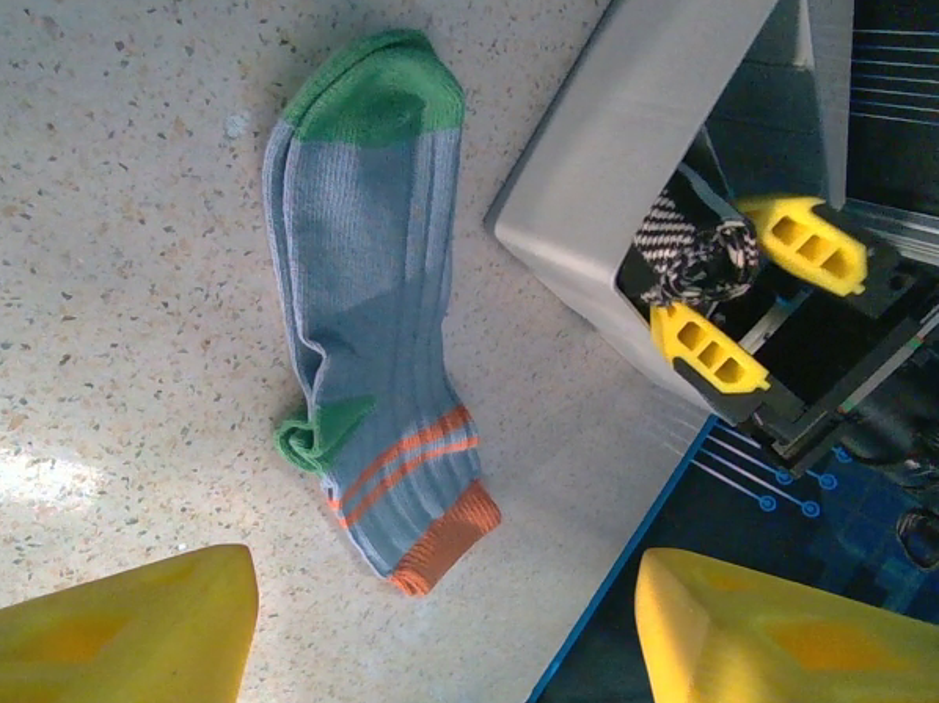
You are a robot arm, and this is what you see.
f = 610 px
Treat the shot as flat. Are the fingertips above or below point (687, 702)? In the shot, the fingertips are above point (687, 702).
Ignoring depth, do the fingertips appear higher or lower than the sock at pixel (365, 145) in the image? In the image, the fingertips appear lower than the sock at pixel (365, 145).
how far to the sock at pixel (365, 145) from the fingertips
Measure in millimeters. Looks like 174 mm.
